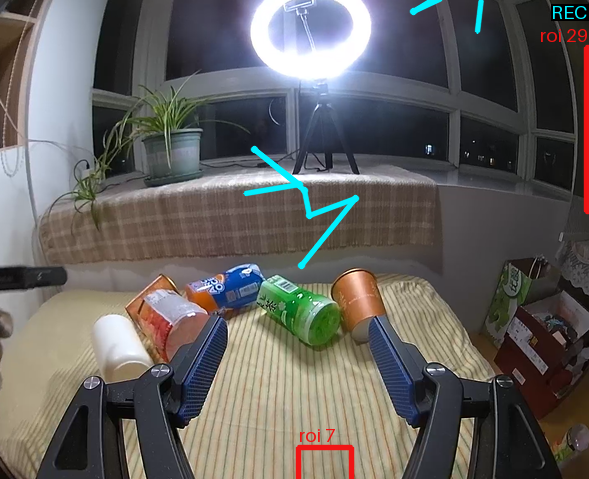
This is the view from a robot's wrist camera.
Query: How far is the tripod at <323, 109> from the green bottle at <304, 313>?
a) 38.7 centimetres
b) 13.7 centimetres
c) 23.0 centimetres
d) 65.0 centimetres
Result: a)
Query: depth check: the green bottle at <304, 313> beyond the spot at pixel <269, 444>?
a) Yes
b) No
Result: a)
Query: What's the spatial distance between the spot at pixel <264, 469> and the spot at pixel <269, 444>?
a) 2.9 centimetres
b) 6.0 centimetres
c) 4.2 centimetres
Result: a)
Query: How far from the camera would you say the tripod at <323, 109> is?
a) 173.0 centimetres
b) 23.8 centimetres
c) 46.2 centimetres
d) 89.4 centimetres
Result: c)
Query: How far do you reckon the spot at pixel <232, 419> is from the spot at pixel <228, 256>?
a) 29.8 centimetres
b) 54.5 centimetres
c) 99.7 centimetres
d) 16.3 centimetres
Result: a)
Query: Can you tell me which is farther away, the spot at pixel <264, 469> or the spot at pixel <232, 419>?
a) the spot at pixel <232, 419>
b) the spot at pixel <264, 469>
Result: a)
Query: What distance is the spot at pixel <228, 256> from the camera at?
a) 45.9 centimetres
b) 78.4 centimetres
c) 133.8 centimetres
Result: a)
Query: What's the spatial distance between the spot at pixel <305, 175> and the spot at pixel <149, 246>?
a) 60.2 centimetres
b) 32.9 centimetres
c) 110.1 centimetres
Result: b)
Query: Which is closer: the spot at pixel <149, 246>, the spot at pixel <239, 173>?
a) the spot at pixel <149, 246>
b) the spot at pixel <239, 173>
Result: a)
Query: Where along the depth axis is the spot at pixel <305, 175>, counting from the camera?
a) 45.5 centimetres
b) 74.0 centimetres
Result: a)
